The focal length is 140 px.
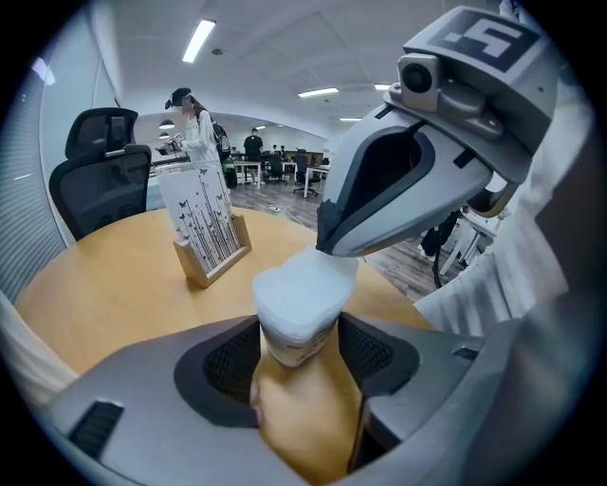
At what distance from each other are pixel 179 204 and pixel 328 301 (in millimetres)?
174

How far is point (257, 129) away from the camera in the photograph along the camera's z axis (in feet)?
13.599

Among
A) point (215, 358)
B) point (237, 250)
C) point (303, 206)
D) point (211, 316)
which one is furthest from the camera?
point (303, 206)

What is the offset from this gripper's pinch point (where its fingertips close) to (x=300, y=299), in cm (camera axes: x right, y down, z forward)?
(-0.9, -2.5, -4.2)

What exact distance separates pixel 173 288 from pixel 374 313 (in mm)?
254

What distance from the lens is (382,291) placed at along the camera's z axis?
0.176 m

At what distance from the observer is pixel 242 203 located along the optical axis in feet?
9.085

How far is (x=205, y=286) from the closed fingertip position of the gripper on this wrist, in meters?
0.135

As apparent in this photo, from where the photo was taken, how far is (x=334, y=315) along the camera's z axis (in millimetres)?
72

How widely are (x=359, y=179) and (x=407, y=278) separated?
1.642 meters

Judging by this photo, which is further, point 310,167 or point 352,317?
point 310,167

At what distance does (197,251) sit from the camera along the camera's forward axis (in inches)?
5.93

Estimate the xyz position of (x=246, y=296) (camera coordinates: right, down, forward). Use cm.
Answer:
(-6.6, 6.3, 15.6)

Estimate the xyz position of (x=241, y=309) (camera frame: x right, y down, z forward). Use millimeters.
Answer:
(-66, 73, 140)

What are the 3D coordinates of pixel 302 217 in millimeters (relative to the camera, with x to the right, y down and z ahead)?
(-2, -418, 2356)

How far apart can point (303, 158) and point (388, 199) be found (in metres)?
4.068

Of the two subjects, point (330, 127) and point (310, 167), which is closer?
point (310, 167)

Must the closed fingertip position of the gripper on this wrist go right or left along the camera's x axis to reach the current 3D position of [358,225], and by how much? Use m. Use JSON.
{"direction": "right", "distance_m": 0.023}

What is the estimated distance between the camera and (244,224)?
21.1cm

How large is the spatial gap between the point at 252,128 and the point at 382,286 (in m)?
5.803

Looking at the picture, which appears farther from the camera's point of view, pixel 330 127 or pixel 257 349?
pixel 330 127

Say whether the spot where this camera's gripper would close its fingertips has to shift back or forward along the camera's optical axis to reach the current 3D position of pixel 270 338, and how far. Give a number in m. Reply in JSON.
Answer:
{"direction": "back", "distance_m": 0.040}

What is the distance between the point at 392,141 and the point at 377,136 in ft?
0.034

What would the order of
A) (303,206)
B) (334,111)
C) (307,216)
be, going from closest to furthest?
1. (307,216)
2. (303,206)
3. (334,111)

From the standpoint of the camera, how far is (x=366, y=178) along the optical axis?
87 millimetres

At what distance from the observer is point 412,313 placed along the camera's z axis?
146 millimetres

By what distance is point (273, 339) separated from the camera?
0.068 metres
